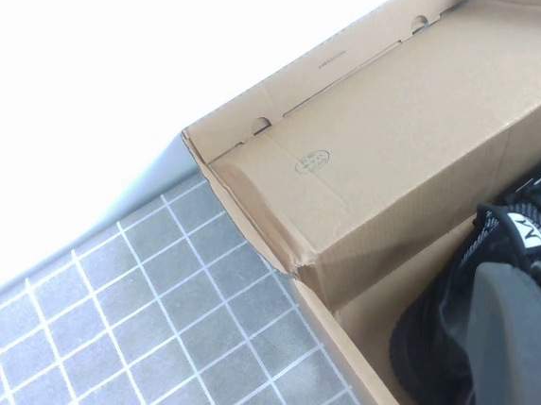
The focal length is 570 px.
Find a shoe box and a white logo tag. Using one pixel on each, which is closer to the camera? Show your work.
Shoe box: pixel (352, 164), depth: about 44.2 cm
White logo tag: pixel (532, 237), depth: about 37.3 cm
Depths: 37.3 < 44.2
Closer to the camera: white logo tag
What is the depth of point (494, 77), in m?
0.46
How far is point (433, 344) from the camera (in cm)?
38.3
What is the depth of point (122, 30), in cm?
43.0
